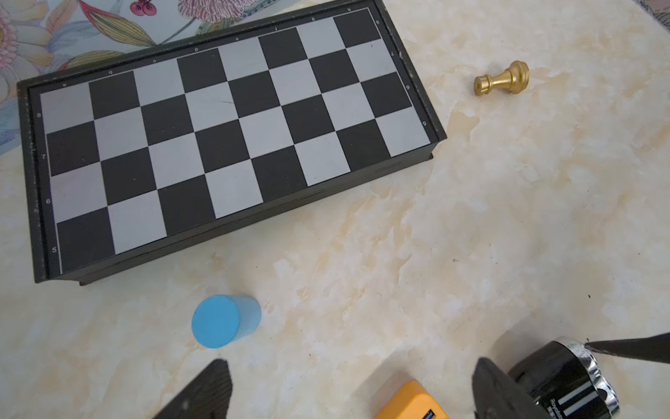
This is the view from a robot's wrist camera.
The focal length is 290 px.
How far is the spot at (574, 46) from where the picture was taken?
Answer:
0.311 m
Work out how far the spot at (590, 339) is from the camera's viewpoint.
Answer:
0.228 m
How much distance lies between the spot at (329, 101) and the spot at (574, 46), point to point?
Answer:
0.298 m
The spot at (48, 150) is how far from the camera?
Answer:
0.235 m
